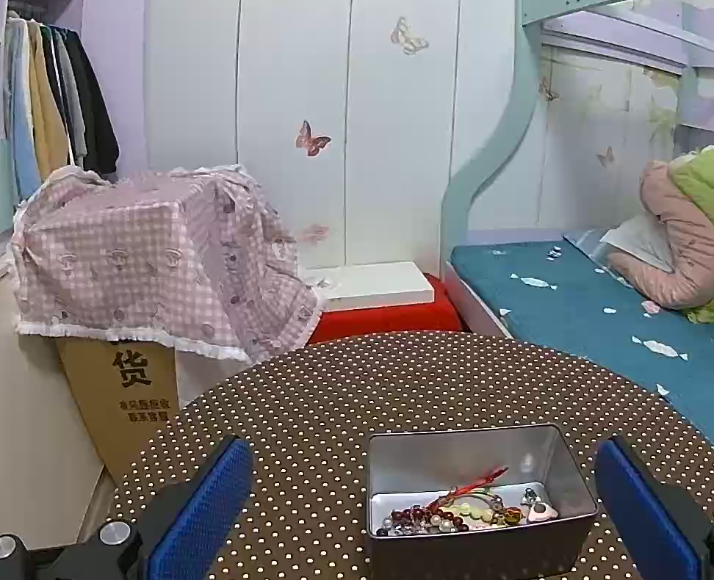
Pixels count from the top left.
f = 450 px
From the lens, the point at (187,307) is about thirty-seven inches away.
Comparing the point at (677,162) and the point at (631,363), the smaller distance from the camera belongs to the point at (631,363).
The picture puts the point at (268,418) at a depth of seventeen inches.
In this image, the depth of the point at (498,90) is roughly sixty-one inches.
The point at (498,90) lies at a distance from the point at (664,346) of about forty-three inches.
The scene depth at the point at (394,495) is twelve inches.
